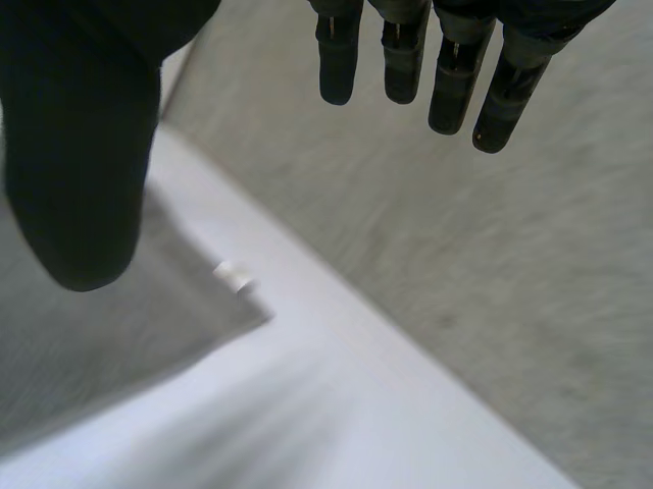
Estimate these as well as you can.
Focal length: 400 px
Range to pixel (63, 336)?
~31.1 centimeters
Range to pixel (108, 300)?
~36.4 centimeters
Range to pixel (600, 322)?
~58.0 centimeters
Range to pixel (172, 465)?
~28.1 centimeters
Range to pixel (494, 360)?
~65.3 centimeters
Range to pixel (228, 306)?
~45.2 centimeters
